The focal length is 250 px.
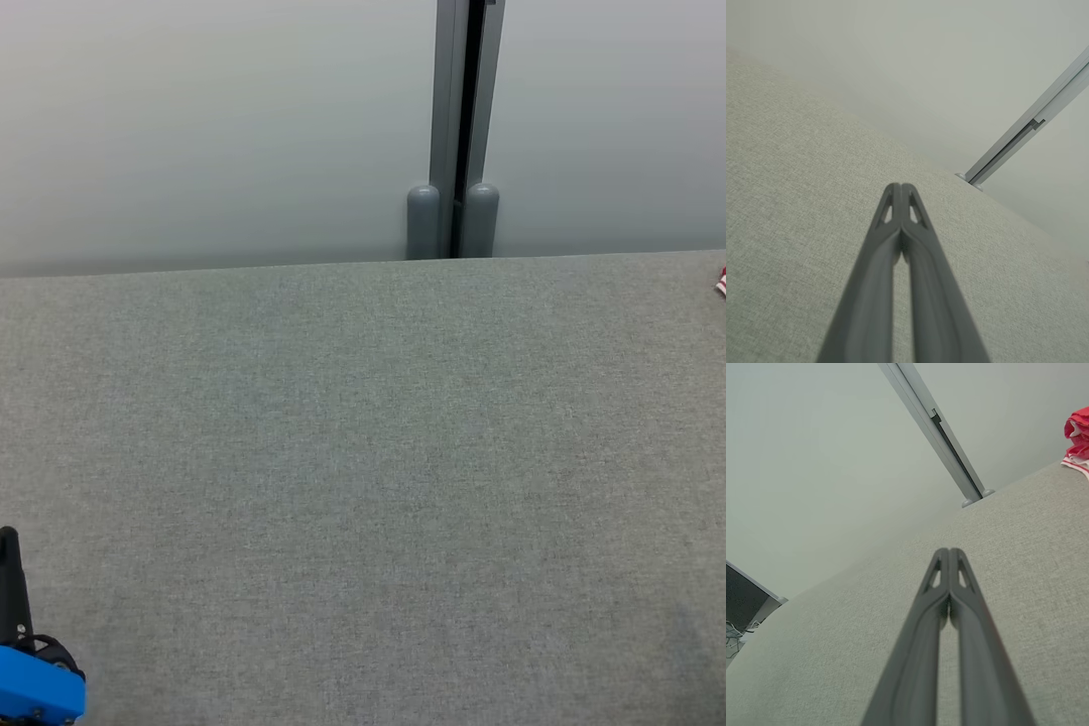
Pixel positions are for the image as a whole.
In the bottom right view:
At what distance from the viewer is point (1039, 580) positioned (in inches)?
8.30

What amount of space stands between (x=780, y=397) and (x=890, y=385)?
11.39 inches

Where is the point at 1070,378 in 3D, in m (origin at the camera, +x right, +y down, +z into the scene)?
(0.357, -0.371, 0.483)

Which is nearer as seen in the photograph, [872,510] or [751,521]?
[872,510]

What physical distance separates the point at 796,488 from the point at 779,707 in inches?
25.92

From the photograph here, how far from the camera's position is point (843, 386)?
618 millimetres

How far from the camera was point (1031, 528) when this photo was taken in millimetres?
270

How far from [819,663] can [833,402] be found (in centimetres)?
59.6

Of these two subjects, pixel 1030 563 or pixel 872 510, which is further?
pixel 872 510

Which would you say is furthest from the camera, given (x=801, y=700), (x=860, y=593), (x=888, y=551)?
(x=888, y=551)

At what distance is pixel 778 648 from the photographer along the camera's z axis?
481 mm

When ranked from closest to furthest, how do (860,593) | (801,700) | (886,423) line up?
(801,700)
(860,593)
(886,423)

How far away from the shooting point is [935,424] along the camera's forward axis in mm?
634

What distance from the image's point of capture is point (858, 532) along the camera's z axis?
2.951 feet

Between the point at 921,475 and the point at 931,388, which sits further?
the point at 921,475

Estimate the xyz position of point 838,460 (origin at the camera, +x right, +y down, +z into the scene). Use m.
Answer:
(-0.195, -0.241, 0.745)

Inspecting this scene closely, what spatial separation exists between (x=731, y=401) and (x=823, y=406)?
0.827ft

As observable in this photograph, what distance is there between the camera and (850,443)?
2.318 feet

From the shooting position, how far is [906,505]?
788 millimetres

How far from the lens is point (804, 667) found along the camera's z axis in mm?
367

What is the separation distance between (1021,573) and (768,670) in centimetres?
43.2

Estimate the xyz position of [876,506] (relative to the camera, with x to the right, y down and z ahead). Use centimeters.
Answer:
(-9.7, -12.3, 81.6)

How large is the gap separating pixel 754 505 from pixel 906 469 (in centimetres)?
55.9
